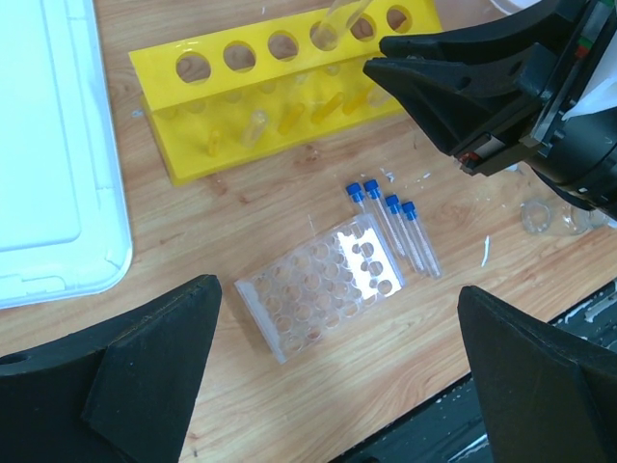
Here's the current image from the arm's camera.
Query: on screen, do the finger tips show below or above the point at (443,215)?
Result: below
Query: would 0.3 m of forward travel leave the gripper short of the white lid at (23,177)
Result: no
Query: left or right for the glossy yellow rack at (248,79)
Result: left
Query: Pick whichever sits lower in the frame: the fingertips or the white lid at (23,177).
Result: the fingertips
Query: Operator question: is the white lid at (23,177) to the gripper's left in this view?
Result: yes
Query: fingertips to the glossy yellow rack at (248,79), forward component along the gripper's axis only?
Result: 0.178 m
